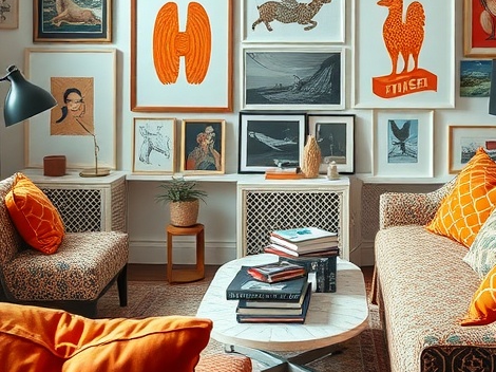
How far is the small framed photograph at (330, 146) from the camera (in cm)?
544.1
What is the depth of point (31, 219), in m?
4.25
